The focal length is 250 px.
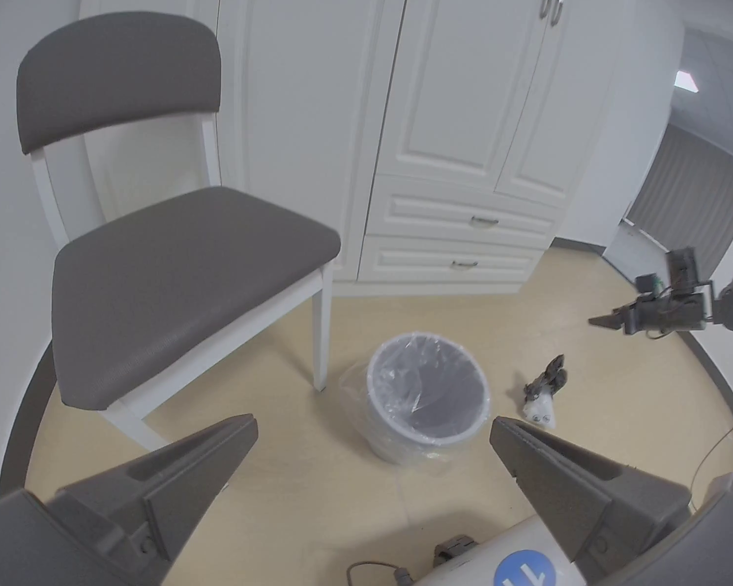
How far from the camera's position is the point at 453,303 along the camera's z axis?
1001 millimetres

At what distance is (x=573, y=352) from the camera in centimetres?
86.7

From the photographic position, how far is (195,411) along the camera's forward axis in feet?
1.719

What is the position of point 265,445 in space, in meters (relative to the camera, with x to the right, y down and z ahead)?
(-0.231, 0.348, 0.506)

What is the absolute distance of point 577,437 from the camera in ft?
1.896

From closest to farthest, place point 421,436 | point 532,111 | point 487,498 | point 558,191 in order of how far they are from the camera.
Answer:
point 421,436, point 487,498, point 532,111, point 558,191

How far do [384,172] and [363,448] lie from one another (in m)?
0.699

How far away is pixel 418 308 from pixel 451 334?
0.523 ft

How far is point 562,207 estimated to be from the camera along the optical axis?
817mm

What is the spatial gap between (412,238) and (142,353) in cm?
75.6

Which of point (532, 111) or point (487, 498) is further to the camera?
point (532, 111)

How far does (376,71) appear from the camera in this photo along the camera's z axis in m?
0.477

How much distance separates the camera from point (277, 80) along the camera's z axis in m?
0.452

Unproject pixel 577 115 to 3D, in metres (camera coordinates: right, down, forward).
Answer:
(0.690, -0.589, 0.576)

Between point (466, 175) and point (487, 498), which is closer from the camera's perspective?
point (487, 498)

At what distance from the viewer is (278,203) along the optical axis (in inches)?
25.65

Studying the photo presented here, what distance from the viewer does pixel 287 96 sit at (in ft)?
1.578

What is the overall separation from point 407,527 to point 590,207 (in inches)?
90.67

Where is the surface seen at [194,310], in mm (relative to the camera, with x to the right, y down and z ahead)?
(-167, 16, 220)

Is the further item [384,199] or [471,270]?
[471,270]

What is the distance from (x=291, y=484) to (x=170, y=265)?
1.590 ft

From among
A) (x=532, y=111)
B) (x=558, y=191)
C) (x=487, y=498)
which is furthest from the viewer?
(x=558, y=191)

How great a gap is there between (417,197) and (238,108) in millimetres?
525
